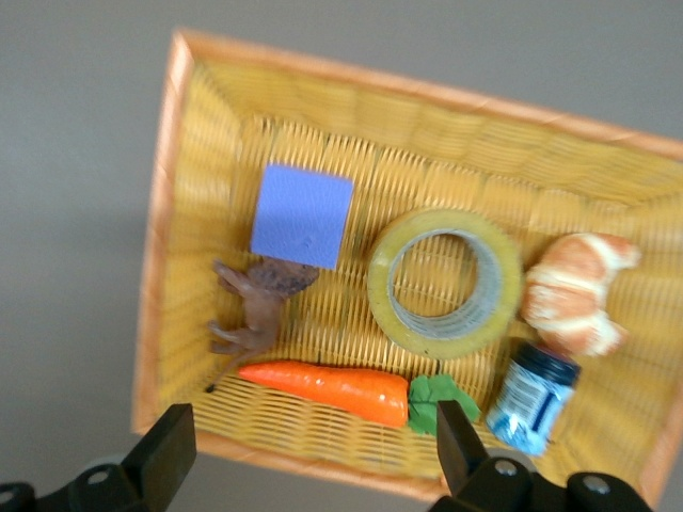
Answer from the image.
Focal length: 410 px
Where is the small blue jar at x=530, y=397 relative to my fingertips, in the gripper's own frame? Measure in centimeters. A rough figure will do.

In the gripper's own frame, the offset from the fingertips to the small blue jar at x=530, y=397 is 16 cm to the right, 6 cm down and 14 cm forward.

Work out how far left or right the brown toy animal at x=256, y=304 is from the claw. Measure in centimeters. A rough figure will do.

For the brown toy animal at x=256, y=304: 6 cm to the left.

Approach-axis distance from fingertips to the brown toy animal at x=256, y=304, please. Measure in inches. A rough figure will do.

6 in.

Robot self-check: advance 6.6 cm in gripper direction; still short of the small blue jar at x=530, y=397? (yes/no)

yes

